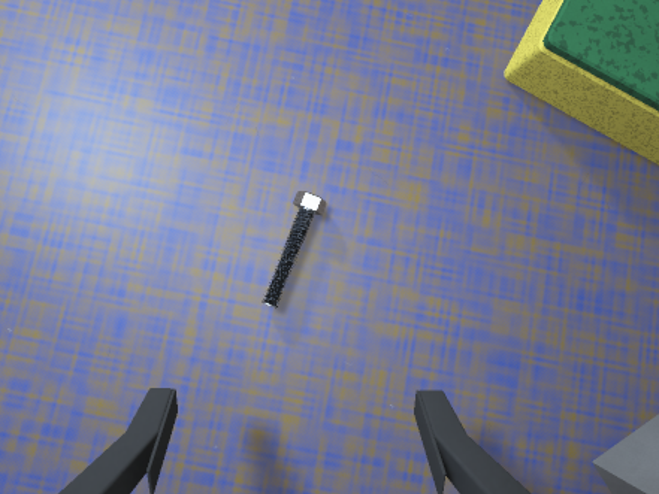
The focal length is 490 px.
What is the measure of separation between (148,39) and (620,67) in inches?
8.16

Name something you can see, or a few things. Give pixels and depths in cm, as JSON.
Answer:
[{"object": "bolt", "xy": [293, 242], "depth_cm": 21.4}]

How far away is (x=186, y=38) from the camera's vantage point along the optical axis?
0.222 meters

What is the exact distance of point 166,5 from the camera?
0.727 feet

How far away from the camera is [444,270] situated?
0.233 meters

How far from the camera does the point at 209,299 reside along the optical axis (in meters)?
0.218

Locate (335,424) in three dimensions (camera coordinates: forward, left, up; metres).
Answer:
(0.223, -0.001, -0.076)

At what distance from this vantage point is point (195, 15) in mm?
223

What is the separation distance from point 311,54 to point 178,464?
0.195 metres

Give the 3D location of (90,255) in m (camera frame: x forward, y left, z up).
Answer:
(0.212, 0.108, -0.004)

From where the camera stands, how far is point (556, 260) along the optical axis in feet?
0.788

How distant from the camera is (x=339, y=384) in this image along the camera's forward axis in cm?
22.4

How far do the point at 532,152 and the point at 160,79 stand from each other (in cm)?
18.2

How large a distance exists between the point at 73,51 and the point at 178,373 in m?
0.157

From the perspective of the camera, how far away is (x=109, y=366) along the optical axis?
0.691 feet
